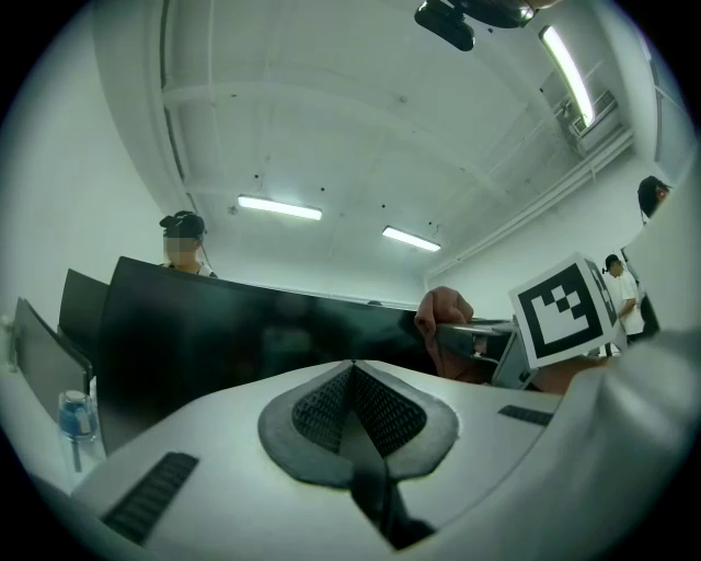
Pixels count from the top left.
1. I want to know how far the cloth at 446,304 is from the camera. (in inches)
approximately 8.2 inches
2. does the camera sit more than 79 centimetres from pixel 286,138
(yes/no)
yes
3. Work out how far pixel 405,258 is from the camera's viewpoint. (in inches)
approximately 155.1 inches
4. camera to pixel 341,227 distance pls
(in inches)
approximately 123.6 inches
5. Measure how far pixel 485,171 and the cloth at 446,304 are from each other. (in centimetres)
approximately 302.2 centimetres
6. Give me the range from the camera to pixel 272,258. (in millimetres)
approximately 3190 millimetres
